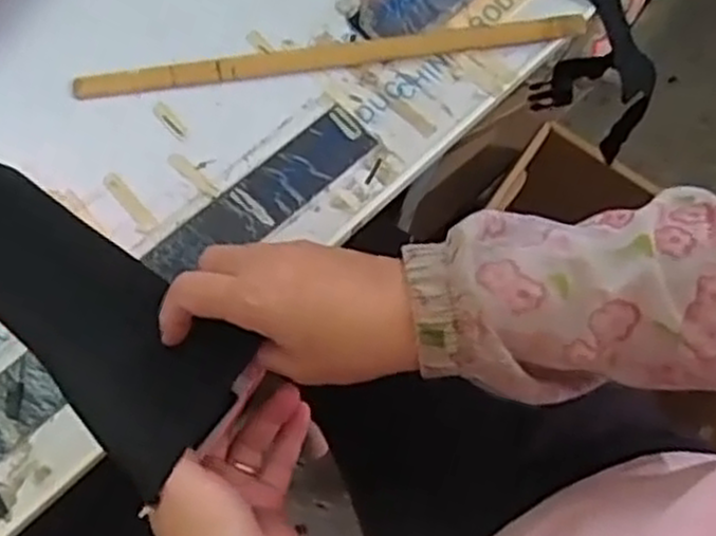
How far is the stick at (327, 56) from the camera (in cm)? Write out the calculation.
Edges: (73, 89), (585, 24)
Actual size ≈ 34.4 cm
Size in pixels = √((585 - 73)² + (89 - 24)²) = 516 px
Focal length ≈ 810 px
Depth = focal length × actual size / size in pixels = 810 × 34.4 / 516 = 54.0 cm
